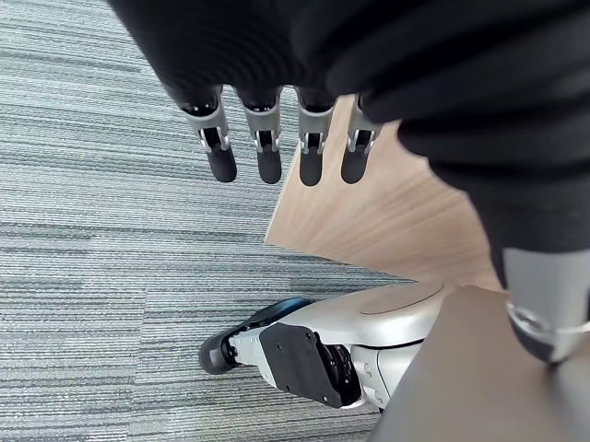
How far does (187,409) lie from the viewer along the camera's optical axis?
428mm

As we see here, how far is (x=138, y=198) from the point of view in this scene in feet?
1.627

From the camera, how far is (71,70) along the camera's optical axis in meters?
0.532

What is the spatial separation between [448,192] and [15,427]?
0.621m

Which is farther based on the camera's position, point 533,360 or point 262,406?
point 262,406

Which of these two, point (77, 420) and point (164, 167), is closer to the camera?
point (77, 420)

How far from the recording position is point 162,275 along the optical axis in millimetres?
470

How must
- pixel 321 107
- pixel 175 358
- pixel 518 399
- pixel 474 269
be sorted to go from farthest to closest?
pixel 175 358
pixel 474 269
pixel 321 107
pixel 518 399

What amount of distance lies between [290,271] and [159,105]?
415mm

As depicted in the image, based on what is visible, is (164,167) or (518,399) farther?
(164,167)

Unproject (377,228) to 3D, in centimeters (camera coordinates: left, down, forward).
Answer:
(-8.0, -0.1, 30.2)

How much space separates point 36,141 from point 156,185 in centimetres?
21.3

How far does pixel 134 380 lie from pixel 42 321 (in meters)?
0.164

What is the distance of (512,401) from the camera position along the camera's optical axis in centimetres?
7.9

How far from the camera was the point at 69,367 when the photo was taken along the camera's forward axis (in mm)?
414

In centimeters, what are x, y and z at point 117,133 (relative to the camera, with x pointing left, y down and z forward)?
(34.3, -17.9, 51.9)

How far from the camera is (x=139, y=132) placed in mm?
529

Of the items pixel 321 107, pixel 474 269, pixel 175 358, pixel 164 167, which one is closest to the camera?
pixel 321 107

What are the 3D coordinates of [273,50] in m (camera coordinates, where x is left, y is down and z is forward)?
(0.006, -0.036, 0.056)

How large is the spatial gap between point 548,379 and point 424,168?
14.2 centimetres

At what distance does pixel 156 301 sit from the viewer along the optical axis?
1.500ft

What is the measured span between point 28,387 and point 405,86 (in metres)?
0.597

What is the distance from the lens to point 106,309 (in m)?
0.441
